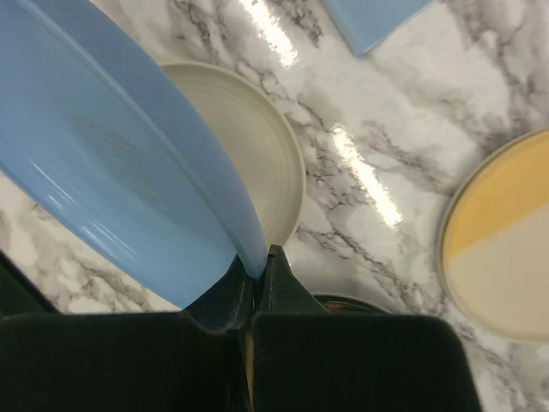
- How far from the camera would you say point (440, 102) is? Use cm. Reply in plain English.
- Point (440, 102) is at a depth of 28.3 centimeters.
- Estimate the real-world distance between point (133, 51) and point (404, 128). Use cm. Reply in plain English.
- The distance of point (133, 51) from point (404, 128) is about 25.9 centimeters.
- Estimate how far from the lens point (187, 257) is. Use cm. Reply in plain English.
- The depth at point (187, 257) is 19.2 centimeters.
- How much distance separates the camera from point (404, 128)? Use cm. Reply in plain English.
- From the viewpoint of this photo, point (404, 128) is 29.1 centimeters away.
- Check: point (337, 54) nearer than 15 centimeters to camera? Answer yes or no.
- no
